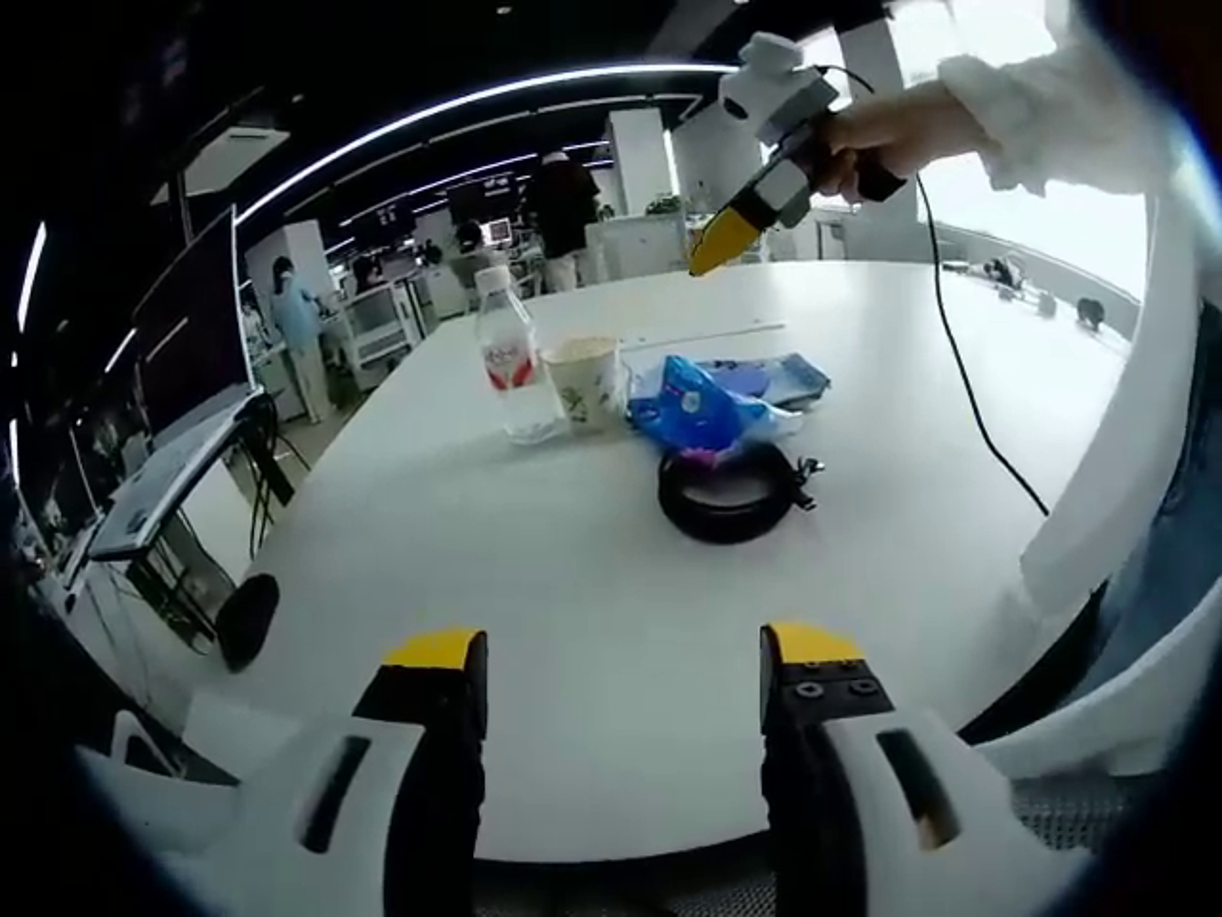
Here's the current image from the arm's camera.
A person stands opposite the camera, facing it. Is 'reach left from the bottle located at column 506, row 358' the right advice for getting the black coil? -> Yes.
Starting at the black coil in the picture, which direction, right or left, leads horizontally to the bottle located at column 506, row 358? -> Left.
